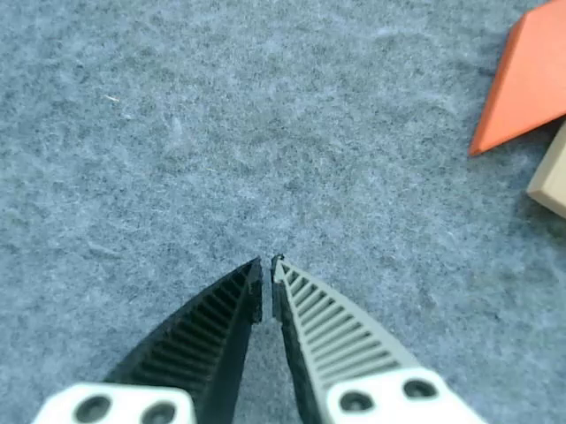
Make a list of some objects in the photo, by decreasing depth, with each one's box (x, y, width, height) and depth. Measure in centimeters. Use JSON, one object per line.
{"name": "orange wooden block", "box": [470, 0, 96, 155], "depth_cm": 12.5}
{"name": "beige wooden block", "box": [527, 122, 39, 96], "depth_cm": 12.1}

